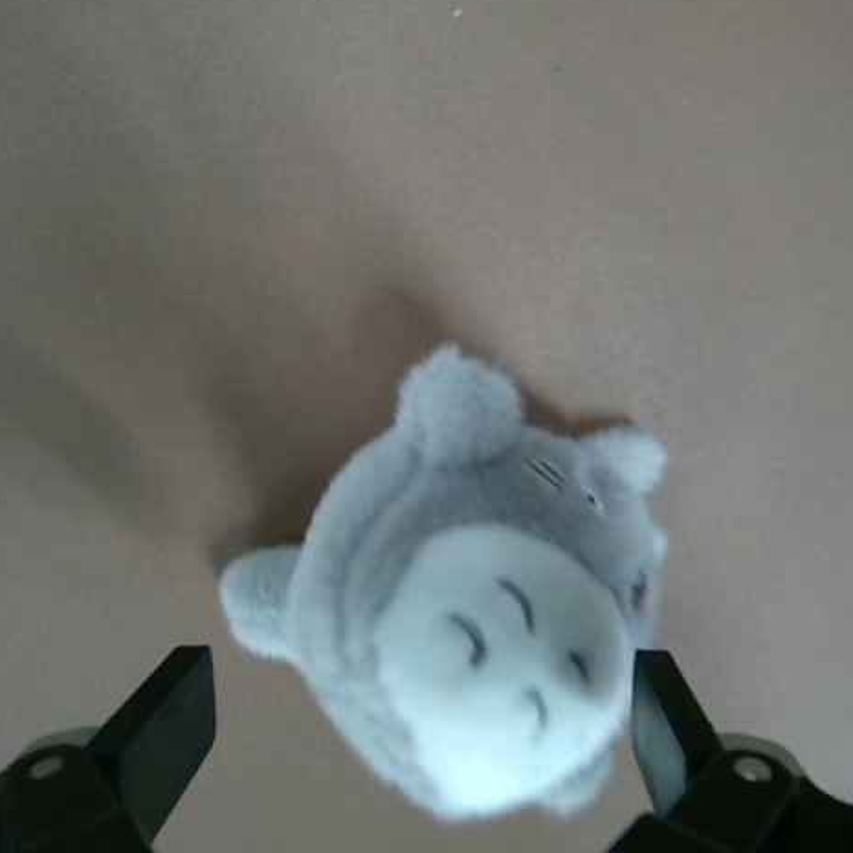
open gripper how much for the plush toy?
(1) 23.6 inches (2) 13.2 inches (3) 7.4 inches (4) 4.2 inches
4
